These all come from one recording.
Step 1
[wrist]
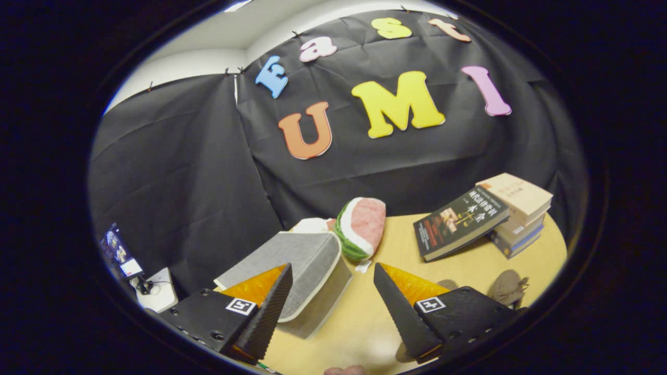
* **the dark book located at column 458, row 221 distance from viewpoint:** 35.7 cm.
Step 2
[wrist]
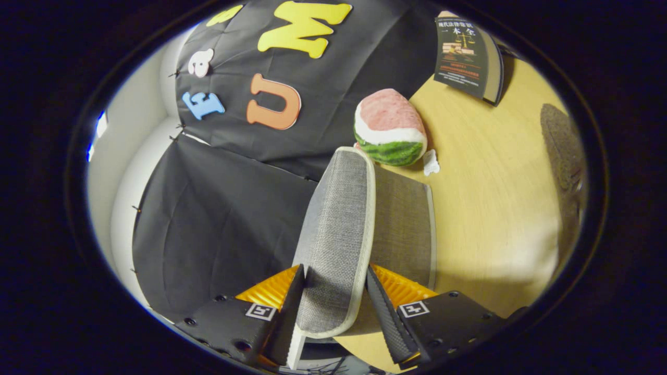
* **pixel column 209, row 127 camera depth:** 85.5 cm.
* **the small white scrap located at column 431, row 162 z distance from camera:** 29.8 cm.
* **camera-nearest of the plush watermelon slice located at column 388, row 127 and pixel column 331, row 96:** The plush watermelon slice located at column 388, row 127.
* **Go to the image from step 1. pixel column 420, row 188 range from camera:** 69.7 cm.
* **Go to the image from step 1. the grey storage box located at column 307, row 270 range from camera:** 27.0 cm.
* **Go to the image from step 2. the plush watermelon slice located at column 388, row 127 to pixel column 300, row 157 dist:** 73.3 cm.
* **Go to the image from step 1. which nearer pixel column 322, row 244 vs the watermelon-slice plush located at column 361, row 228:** Pixel column 322, row 244.
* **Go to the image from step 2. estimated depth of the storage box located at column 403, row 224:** 20.3 cm.
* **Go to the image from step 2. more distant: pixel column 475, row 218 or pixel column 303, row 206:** Pixel column 303, row 206.
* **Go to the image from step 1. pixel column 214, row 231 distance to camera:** 80.6 cm.
